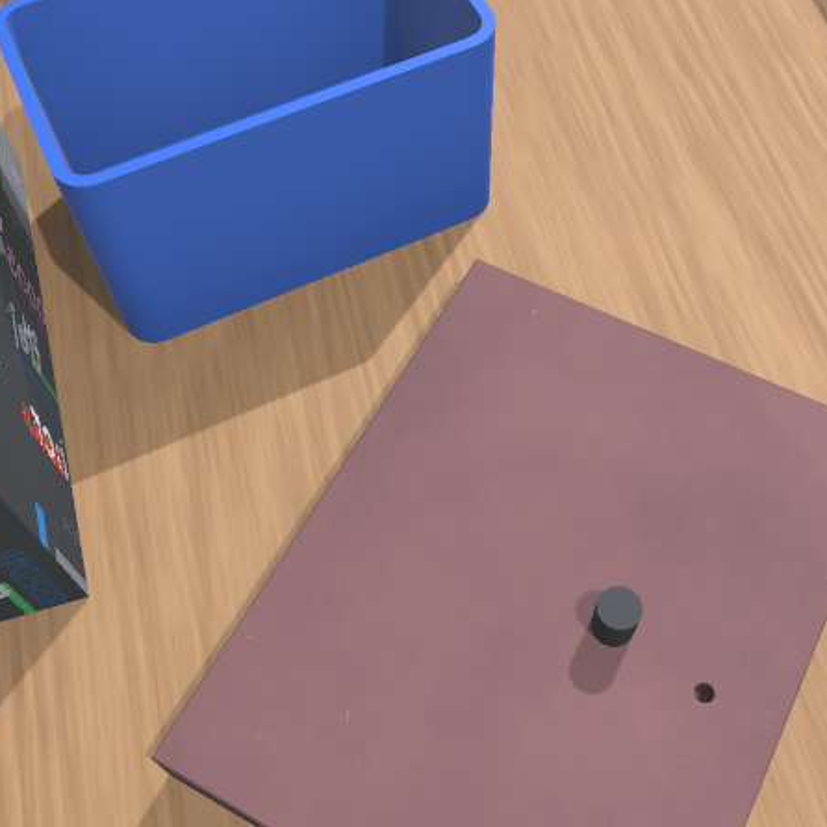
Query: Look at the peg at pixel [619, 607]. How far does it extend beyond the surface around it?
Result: 12 mm
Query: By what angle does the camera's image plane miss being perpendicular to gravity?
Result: 30°
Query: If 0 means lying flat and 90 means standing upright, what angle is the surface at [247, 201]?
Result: 90°
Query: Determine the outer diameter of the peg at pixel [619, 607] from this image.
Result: 10 mm
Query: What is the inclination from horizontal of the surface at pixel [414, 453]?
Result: 0°
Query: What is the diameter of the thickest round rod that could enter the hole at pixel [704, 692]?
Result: 5 mm
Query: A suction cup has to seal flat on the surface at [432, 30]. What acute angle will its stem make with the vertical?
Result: 90°
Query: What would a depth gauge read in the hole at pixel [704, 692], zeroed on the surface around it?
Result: 7 mm
